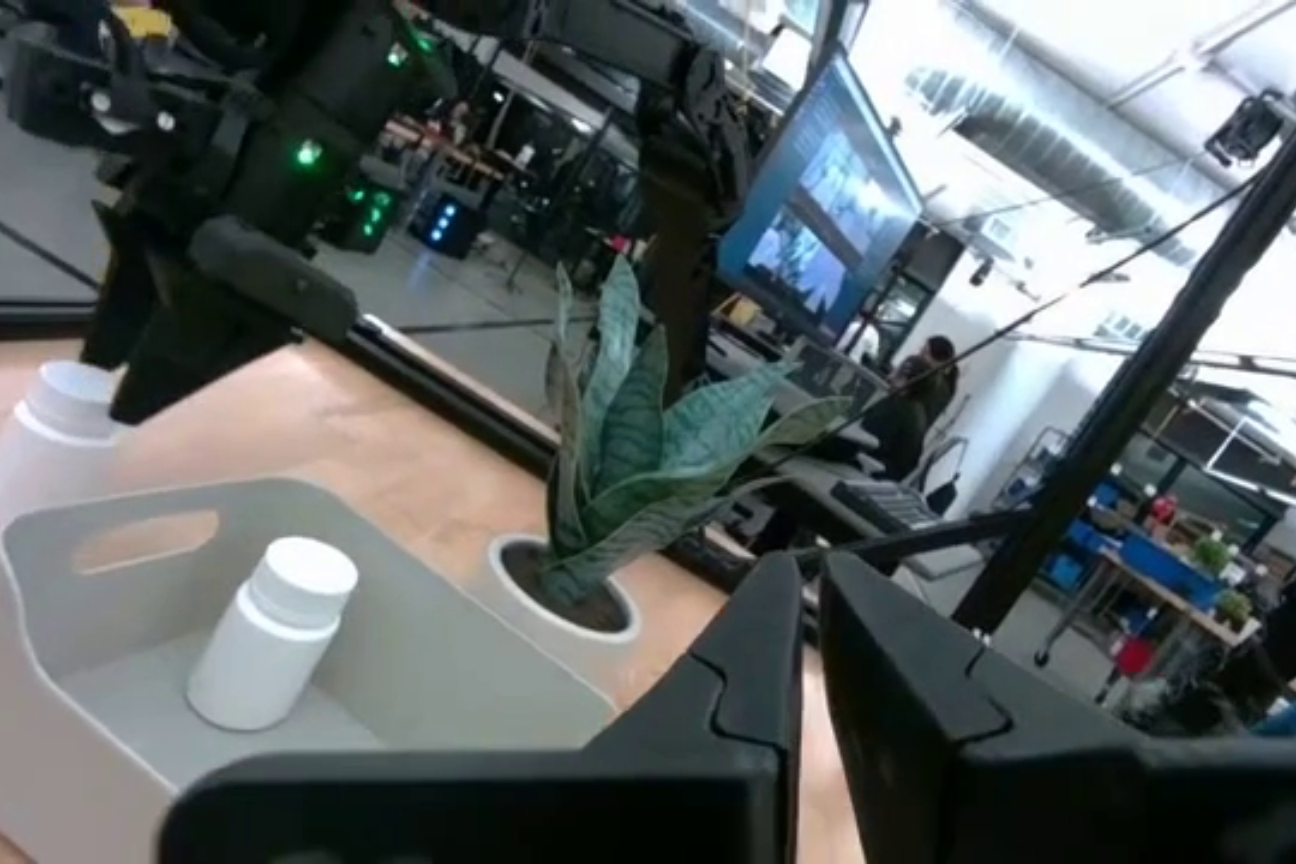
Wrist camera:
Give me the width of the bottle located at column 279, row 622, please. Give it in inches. 1.5 in
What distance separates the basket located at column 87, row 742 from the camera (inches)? 8.3 in
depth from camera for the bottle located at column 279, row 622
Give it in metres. 0.292 m
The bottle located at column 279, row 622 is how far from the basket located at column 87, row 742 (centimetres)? 8.2 cm
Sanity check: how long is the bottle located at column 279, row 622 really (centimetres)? 7.9 cm
